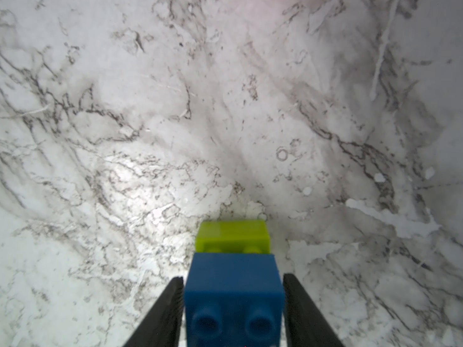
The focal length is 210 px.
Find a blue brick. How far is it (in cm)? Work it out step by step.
Position in the image: (233, 289)
Endpoints: (185, 308), (282, 308)
Size in pixels = 282 - 185 = 97 px
Real size: about 3.1 cm
Distance from the camera = focal length * real size / size in pixels = 210 * 3.1 / 97 = 6.7 cm
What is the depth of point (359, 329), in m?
0.116
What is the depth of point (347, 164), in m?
0.103
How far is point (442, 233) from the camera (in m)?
0.107
